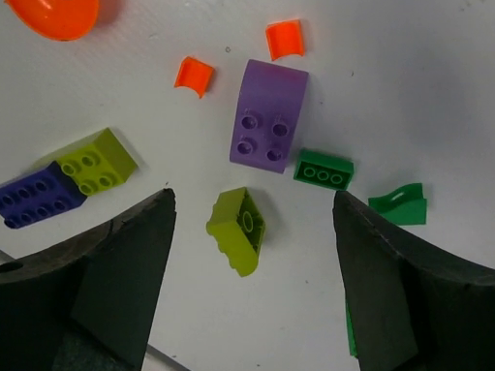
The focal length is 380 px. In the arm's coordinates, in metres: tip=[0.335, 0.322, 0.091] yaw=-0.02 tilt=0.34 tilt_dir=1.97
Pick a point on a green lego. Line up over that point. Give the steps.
Green lego: pixel (235, 225)
Where the gripper would land: (272, 129)
Gap right in the image: about -0.020 m
Gap up in the image: about -0.060 m
Image right, in the arm's axes = (cos(yaw), sin(yaw)) = (cos(-0.02), sin(-0.02)) = (1.000, -0.020)
Image up, in the arm's axes = (-sin(yaw), cos(yaw)) = (0.020, 1.000)
Move = gap right * image right + gap up * image up = -0.020 * (1.000, -0.020) + (-0.060) * (0.020, 1.000) = (-0.021, -0.060) m
New position = tip + move = (0.335, 0.322) + (-0.021, -0.060) = (0.314, 0.262) m
Distance to move = sqrt((-0.021)^2 + (-0.060)^2) = 0.064 m
Lined up before moving (within 0.02 m)? 0.064 >= 0.02, so no
